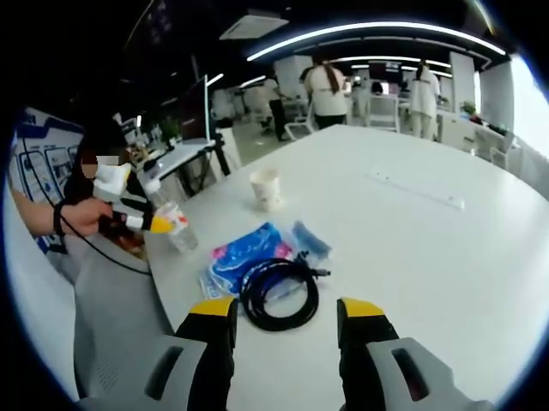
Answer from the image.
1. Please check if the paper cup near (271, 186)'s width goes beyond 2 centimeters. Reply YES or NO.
YES.
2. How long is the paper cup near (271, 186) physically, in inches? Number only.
3.9
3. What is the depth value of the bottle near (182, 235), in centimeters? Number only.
32.8
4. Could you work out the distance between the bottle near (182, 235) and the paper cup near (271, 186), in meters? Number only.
0.214
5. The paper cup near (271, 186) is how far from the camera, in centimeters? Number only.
37.8
